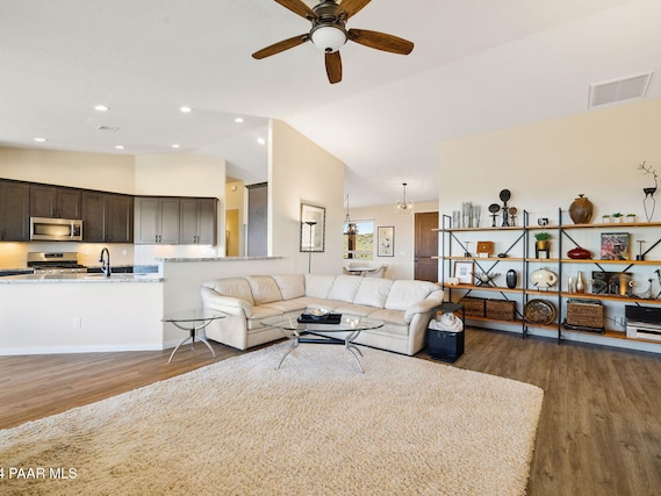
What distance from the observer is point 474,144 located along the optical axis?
5087 mm

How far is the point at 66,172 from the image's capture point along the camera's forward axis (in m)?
5.97

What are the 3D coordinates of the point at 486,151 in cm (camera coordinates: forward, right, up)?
(498, 245, 152)

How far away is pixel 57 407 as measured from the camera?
2.48 metres

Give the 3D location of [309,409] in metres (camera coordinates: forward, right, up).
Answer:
(2.41, -0.16, -1.22)

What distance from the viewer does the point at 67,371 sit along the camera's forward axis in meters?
3.17

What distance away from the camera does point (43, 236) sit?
5450 mm

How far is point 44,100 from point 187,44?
7.59ft

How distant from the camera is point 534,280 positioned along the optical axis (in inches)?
175

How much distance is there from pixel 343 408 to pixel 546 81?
4248 millimetres

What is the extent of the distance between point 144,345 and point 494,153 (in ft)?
18.2

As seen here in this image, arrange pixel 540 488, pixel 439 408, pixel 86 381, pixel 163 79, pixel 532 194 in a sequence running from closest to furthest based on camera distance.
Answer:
1. pixel 540 488
2. pixel 439 408
3. pixel 86 381
4. pixel 163 79
5. pixel 532 194

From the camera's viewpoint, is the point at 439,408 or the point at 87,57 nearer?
the point at 439,408

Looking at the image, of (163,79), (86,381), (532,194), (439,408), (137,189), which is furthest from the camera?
(137,189)

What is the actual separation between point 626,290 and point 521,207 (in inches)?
64.3

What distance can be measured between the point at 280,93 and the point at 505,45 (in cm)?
264

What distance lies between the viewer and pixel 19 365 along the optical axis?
3.30 meters

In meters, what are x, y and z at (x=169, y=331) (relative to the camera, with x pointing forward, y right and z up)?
(3.94, -1.99, -1.03)

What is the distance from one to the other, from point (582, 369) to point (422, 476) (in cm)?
268

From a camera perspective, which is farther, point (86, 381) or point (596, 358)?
point (596, 358)

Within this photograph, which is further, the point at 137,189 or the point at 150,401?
the point at 137,189

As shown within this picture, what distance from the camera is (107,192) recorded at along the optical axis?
6135 millimetres

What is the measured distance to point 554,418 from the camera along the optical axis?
2355 millimetres
